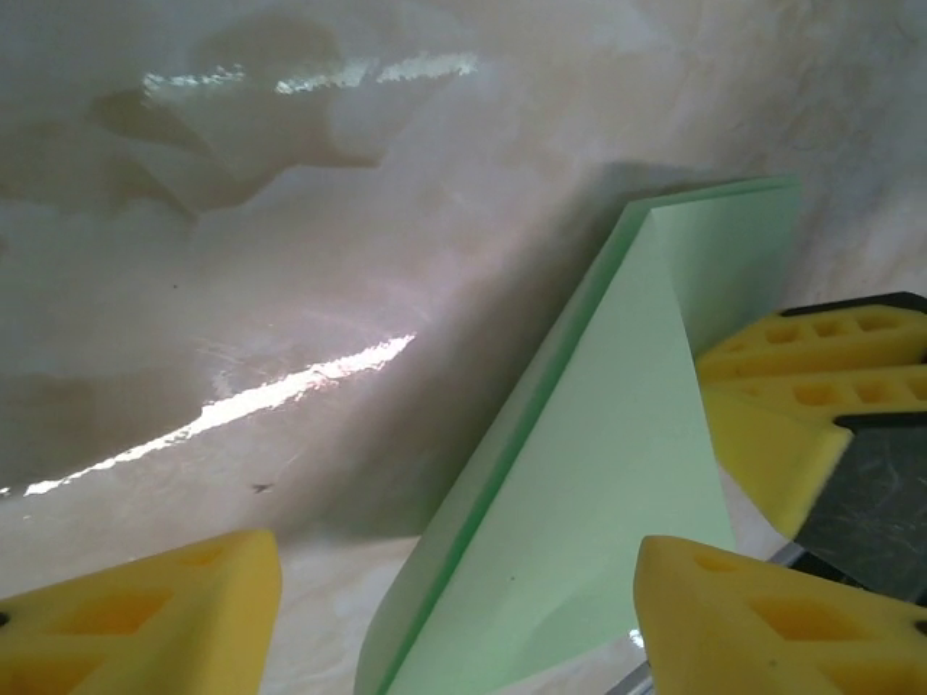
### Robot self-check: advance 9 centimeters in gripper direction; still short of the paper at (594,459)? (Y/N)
N

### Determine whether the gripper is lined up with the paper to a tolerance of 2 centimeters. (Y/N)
N

